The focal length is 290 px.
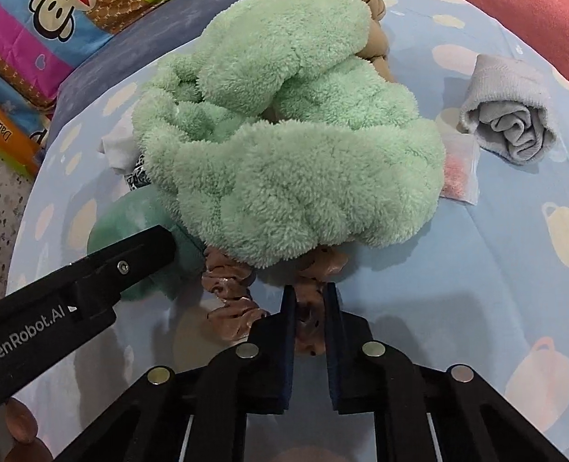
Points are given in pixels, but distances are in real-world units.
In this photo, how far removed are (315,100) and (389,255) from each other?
73 millimetres

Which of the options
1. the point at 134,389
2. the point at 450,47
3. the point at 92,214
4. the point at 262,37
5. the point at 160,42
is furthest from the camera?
the point at 160,42

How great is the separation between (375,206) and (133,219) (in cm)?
11.3

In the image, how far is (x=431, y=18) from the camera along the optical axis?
19.6 cm

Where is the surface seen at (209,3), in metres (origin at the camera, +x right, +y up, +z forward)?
(-0.167, 0.460, 0.439)

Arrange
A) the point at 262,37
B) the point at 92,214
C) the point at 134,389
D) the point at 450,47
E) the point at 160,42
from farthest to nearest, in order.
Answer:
the point at 160,42 → the point at 92,214 → the point at 450,47 → the point at 262,37 → the point at 134,389

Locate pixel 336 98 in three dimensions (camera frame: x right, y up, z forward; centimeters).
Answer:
(1.8, 4.8, 9.5)

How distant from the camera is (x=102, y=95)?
13.61 inches

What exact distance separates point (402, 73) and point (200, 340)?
209mm

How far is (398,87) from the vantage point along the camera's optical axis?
4.09 inches

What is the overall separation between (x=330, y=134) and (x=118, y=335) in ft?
0.554

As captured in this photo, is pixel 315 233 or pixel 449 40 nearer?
pixel 315 233

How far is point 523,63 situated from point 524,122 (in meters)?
0.044

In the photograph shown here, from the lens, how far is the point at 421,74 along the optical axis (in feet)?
0.536

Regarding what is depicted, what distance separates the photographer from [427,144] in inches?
3.63

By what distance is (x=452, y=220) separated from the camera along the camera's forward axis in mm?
119

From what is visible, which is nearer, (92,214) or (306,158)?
(306,158)

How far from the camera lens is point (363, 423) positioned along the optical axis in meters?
0.097

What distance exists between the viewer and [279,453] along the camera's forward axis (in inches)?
3.94

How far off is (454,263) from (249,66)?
0.116 meters

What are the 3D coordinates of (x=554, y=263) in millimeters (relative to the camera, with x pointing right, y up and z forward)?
(129, -17, 92)

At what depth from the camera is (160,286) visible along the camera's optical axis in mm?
134

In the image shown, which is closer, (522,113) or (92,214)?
(522,113)
